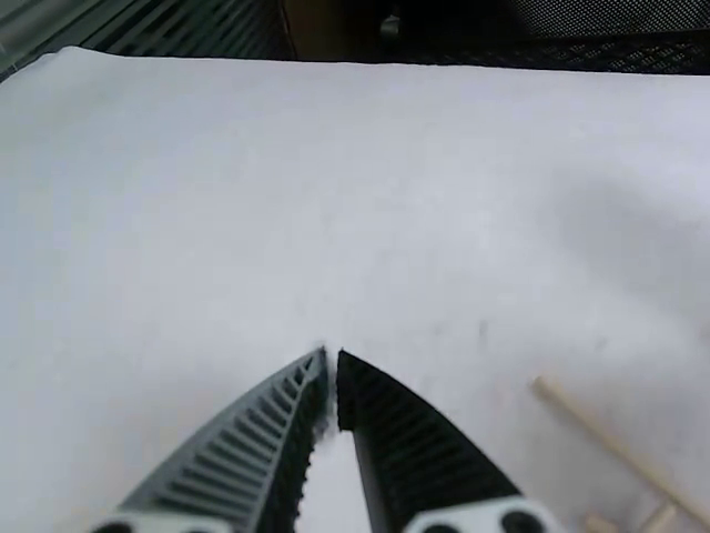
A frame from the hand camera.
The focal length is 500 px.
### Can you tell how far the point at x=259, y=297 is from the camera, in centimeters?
approx. 27.9 centimeters

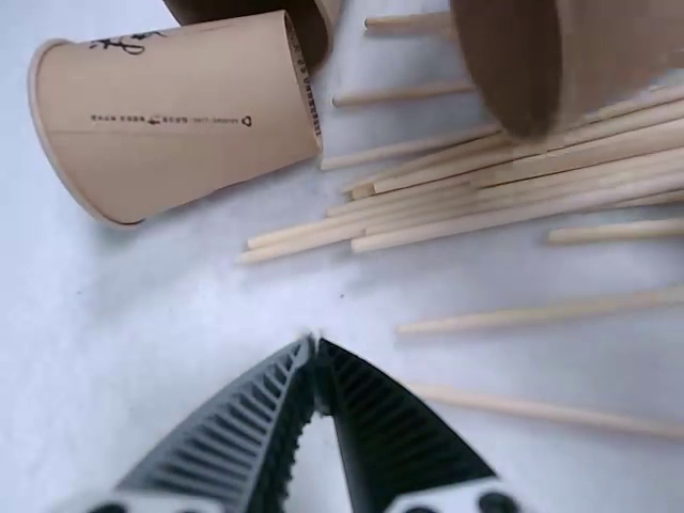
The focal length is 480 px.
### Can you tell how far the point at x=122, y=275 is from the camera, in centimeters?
approx. 21.3 centimeters

